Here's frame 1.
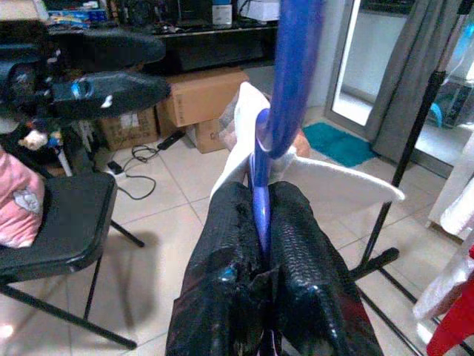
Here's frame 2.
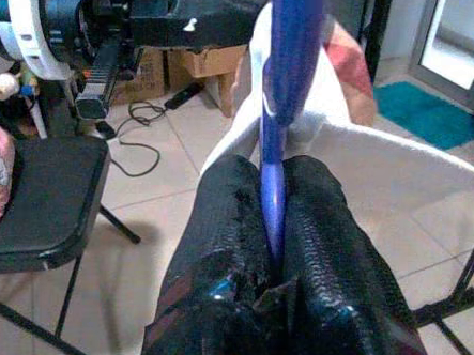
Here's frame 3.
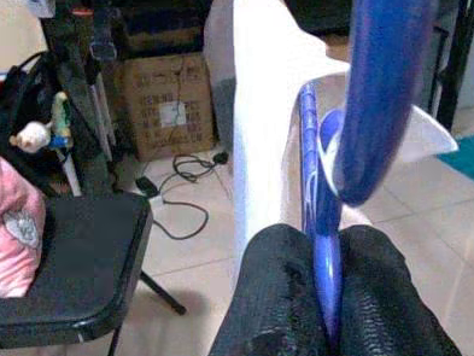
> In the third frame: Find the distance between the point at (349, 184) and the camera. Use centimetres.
It's 5.9 cm away.
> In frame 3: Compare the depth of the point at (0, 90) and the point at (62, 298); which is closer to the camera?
The point at (62, 298), I think.
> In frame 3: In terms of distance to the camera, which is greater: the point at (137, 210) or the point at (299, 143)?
It's the point at (137, 210).
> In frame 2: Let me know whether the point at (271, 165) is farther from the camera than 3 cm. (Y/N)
Y.
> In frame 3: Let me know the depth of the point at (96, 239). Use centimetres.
Roughly 90.9 cm.
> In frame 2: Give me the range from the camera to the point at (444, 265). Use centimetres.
Looks like 107.2 cm.
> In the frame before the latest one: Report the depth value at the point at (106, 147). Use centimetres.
Depth: 96.1 cm.
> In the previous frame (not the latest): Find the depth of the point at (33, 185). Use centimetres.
It's 86.4 cm away.
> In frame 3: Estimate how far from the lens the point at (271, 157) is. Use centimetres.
Looks like 12.2 cm.
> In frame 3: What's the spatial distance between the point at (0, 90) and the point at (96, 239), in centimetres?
About 57.5 cm, straight-line.
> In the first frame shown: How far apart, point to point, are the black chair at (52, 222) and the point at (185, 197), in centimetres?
roughly 58.4 cm
